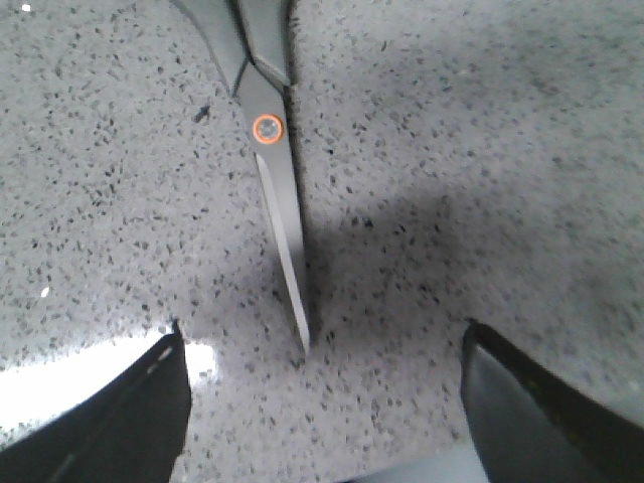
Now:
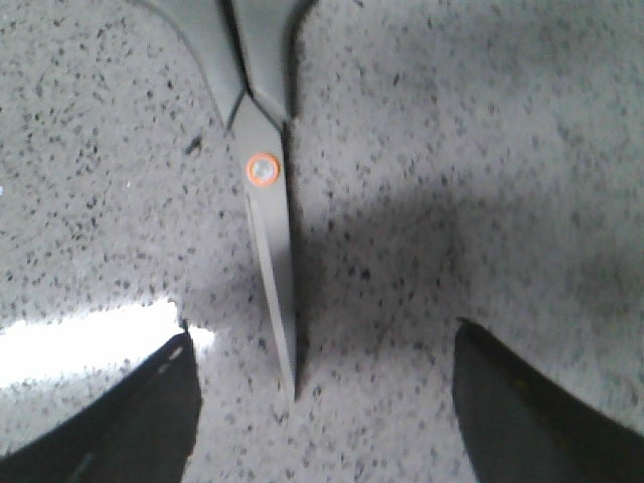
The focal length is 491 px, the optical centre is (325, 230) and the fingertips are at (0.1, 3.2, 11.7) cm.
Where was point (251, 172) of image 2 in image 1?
[256, 131]
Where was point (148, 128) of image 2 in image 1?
[159, 100]
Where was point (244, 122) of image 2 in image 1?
[248, 87]
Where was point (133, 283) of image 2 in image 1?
[151, 243]
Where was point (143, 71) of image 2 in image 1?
[153, 50]
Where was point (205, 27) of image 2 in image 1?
[210, 4]
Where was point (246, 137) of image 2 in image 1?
[250, 100]
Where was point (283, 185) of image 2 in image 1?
[287, 144]
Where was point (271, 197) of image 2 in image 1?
[276, 153]
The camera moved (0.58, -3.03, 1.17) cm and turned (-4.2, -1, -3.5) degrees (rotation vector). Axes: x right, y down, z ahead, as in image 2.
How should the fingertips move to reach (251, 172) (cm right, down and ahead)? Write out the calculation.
In image 1: (256, 131)
Lens distortion: small
Without the rotation = (256, 131) rotated by (4.2, 1, 3.5) degrees = (271, 89)
Shift in y = 89 - 172 = -83 px
Pixels from centre = 89 - 230 = -141 px
Depth = (focal length * move down - pixels from centre * move ahead) / shift = (491 * (-3.03) - (-141) * 1.17) / (-83) = (-1487.73 - (-164.97)) / (-83) = -1322.76 / (-83) = 15.9 cm
Right of the camera = (x - centre x) * depth / focal length = (251 - 325) * 15.9 / 491 = -2.4 cm
Down from the camera = (y - centre y) * depth / focal length = (172 - 230) * 15.9 / 491 = -1.9 cm
From the fingertips = (right, down, depth) - fingertips = (-2.4, -1.9, 15.9) - (0.1, 3.2, 11.7) = (-2.5, -5.1, 4.2) cm
Is that point where the fingertips would close? no
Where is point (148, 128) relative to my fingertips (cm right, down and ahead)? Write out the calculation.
In image 1: (159, 100)
Lens distortion: small
Without the rotation = (159, 100) rotated by (4.2, 1, 3.5) degrees = (174, 52)
Shift in y = 52 - 128 = -76 px
Pixels from centre = 52 - 230 = -178 px
Depth = (focal length * move down - pixels from centre * move ahead) / shift = (491 * (-3.03) - (-178) * 1.17) / (-76) = (-1487.73 - (-208.26)) / (-76) = -1279.47 / (-76) = 16.8 cm
Right of the camera = (x - centre x) * depth / focal length = (148 - 325) * 16.8 / 491 = -6.1 cm
Down from the camera = (y - centre y) * depth / focal length = (128 - 230) * 16.8 / 491 = -3.5 cm
From the fingertips = (right, down, depth) - fingertips = (-6.1, -3.5, 16.8) - (0.1, 3.2, 11.7) = (-6.2, -6.7, 5.1) cm
Is that point where the fingertips would close? no
